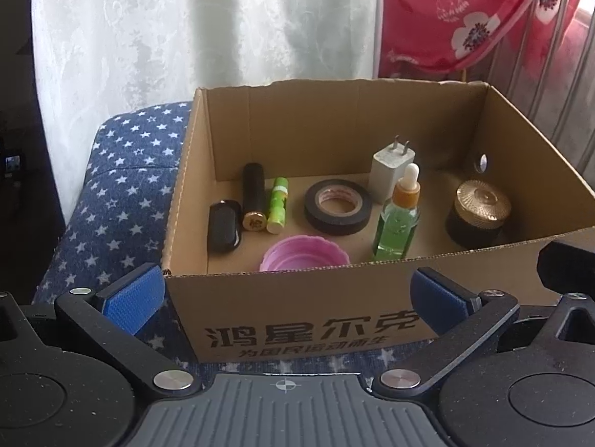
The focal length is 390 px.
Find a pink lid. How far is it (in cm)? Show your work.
Pixel: (304, 256)
Edge pixels: (263, 255), (342, 249)
Size in the image = sqrt((342 - 263)**2 + (255 - 249)**2) = 79 px
True size ~ 6.5 cm
Distance = focal length * true size / size in the image = 390 * 6.5 / 79 = 32.1 cm
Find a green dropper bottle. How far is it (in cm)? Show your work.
Pixel: (398, 222)
Edge pixels: (382, 209), (419, 217)
Size in the image = sqrt((419 - 382)**2 + (217 - 209)**2) = 38 px
True size ~ 3.0 cm
Distance = focal length * true size / size in the image = 390 * 3.0 / 38 = 30.8 cm
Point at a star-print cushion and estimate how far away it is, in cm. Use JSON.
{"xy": [123, 168], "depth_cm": 42.6}
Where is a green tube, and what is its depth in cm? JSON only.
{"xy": [277, 204], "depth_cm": 36.4}
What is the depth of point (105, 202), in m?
0.382
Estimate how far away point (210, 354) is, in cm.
24.1
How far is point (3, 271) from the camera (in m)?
0.851
